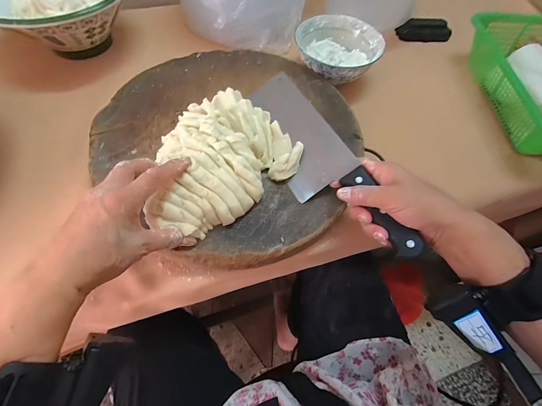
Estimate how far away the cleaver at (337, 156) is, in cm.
32.0
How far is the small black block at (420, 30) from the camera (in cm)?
54.6
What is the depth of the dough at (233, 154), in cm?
30.5
